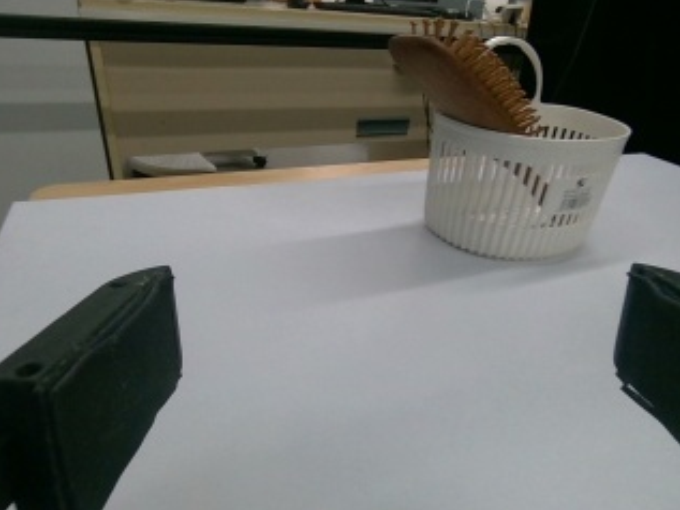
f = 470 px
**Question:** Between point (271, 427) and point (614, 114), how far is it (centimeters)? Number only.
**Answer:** 173.4

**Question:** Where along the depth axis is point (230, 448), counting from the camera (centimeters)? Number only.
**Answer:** 20.4

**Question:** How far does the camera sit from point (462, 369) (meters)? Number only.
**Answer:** 0.258

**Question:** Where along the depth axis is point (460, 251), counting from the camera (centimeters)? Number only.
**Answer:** 38.2

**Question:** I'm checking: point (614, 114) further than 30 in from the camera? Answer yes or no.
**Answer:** Yes.

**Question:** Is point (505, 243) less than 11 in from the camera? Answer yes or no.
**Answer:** No.

